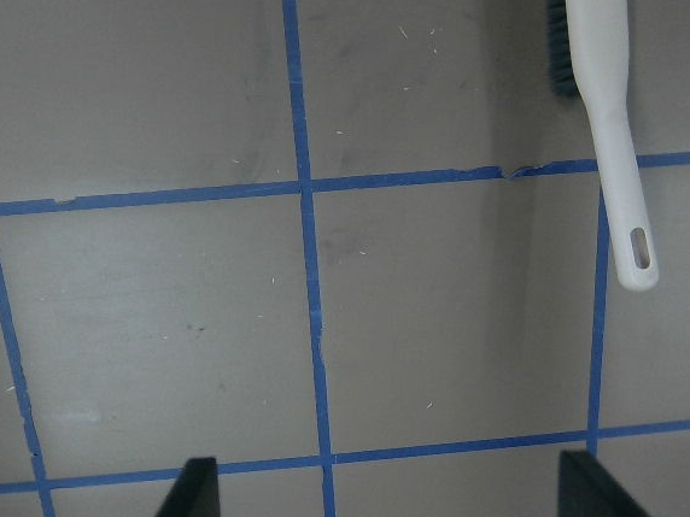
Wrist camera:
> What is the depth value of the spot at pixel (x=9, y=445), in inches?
18.3
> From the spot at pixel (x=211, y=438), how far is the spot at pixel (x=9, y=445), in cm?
16.9
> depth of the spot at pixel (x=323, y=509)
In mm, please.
497
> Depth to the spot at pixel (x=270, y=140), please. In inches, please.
16.6
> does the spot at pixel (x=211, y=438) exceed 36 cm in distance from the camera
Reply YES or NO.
YES
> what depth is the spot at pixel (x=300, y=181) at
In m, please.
0.429
